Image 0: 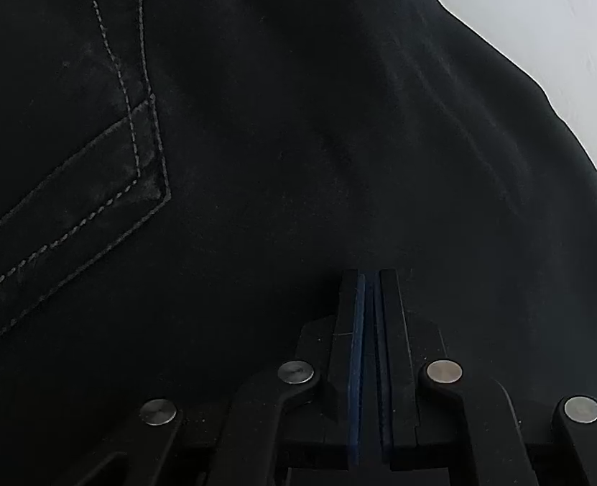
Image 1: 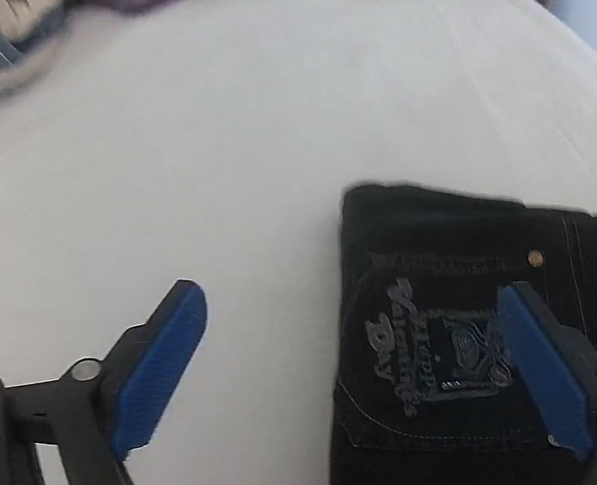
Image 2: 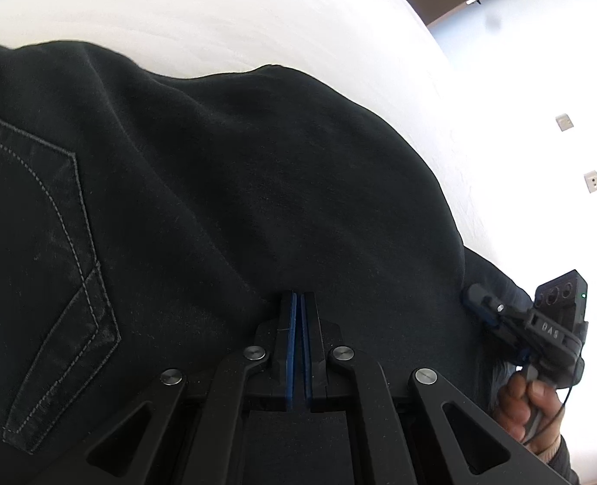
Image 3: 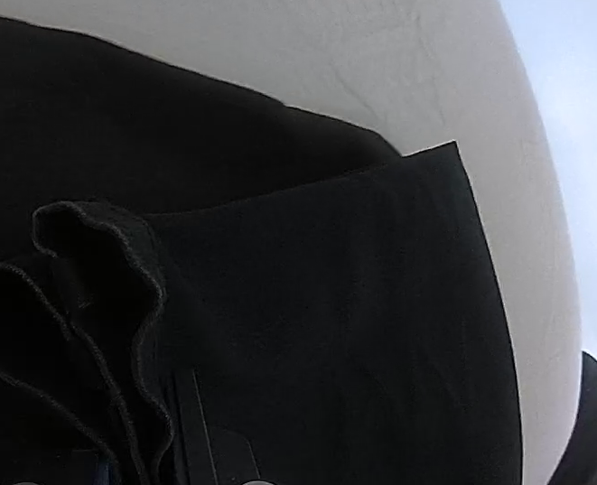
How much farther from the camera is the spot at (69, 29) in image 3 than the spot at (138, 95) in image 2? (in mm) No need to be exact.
77 mm.
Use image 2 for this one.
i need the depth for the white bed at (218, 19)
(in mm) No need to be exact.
About 152 mm.
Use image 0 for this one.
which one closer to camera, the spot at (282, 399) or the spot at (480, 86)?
The spot at (282, 399).
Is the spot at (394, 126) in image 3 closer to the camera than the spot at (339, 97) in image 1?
Yes.
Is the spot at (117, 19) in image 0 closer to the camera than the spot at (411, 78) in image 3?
Yes.
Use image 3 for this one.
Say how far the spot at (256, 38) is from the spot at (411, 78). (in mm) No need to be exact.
About 132 mm.
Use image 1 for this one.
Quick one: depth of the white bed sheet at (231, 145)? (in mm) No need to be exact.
About 431 mm.
